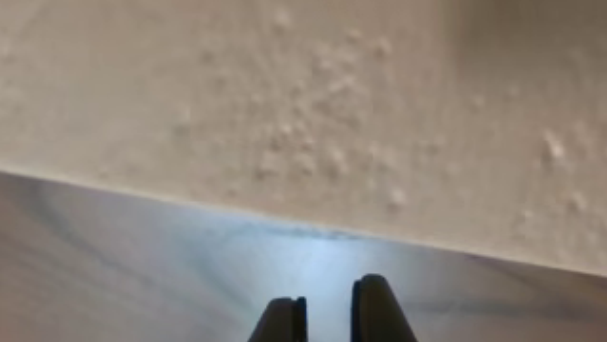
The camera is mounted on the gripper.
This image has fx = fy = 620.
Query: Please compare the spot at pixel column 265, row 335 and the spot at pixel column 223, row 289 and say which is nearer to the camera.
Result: spot at pixel column 265, row 335
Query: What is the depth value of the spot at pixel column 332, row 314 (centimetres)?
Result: 32.7
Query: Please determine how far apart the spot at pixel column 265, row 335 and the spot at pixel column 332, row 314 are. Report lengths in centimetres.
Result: 25.3
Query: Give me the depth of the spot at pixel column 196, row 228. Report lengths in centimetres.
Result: 31.9
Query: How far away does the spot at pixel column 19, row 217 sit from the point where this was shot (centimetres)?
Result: 34.0
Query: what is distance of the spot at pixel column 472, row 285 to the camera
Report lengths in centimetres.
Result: 30.2
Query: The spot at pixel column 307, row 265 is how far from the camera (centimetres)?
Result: 31.5
